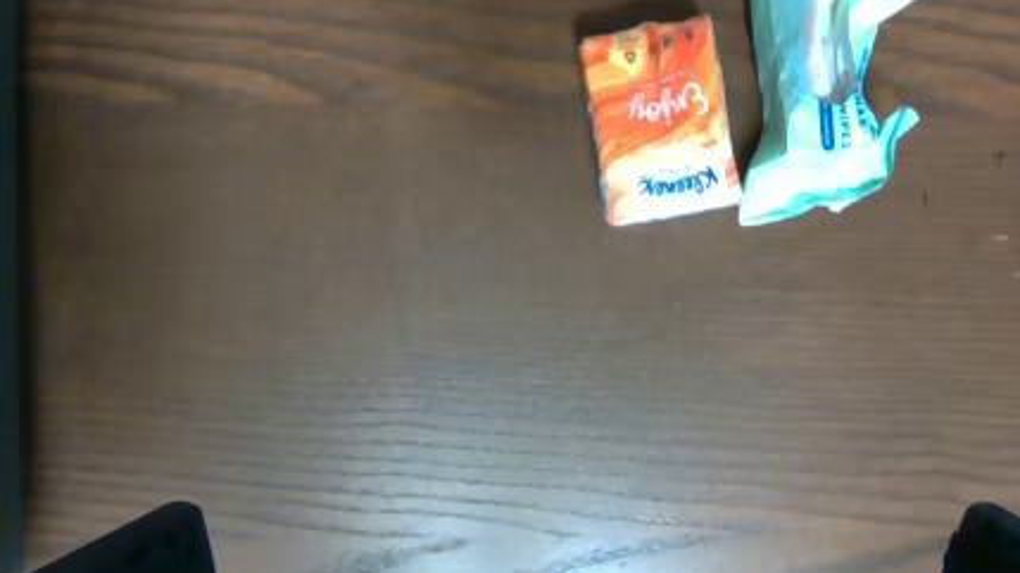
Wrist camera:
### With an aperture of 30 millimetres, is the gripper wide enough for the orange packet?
No

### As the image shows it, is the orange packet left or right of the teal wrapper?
Left

